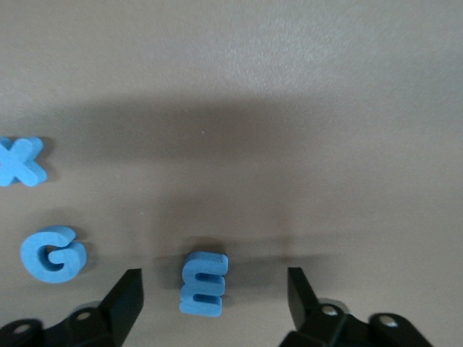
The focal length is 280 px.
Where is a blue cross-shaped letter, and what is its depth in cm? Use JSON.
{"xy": [18, 166], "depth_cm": 13.5}
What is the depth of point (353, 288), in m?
0.16
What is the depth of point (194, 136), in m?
0.14
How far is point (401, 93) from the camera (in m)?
0.13
